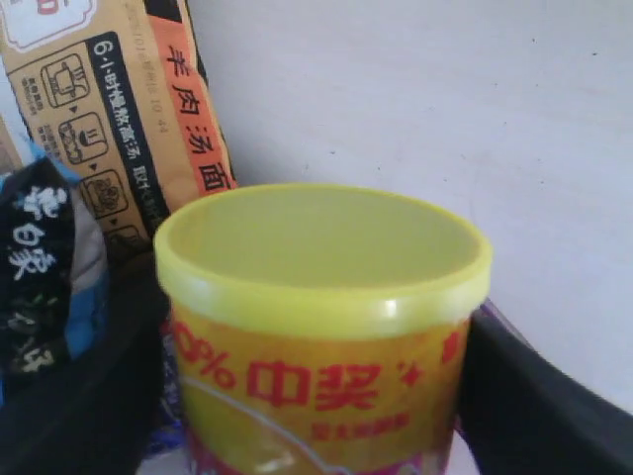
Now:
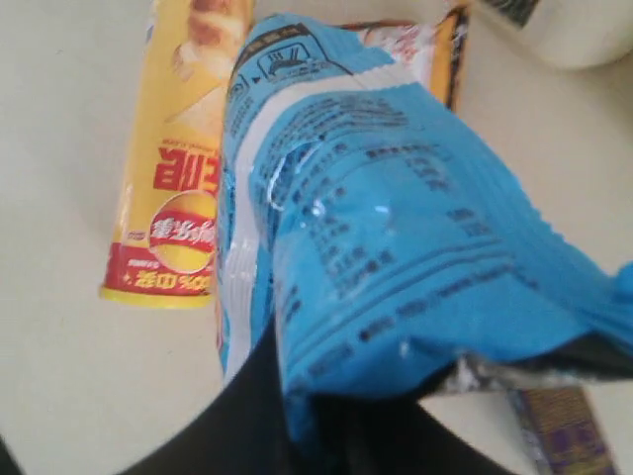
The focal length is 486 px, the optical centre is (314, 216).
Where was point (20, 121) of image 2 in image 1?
out of view
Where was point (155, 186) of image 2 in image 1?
out of view
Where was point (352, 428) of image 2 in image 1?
on the gripper
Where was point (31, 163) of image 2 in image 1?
out of view
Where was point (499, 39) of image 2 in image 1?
out of view
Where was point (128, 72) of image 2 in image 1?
out of view
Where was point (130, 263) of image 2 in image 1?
out of view
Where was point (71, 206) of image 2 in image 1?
out of view
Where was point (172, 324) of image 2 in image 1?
out of view
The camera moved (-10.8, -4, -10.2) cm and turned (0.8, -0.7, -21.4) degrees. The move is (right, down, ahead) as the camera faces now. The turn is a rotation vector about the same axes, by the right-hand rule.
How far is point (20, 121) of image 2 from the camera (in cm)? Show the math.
Match in image 1: out of view, so can't triangulate
Estimated depth ≈ 42.2 cm
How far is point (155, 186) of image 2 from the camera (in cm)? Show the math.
Match in image 1: out of view, so can't triangulate
Estimated depth ≈ 30.1 cm
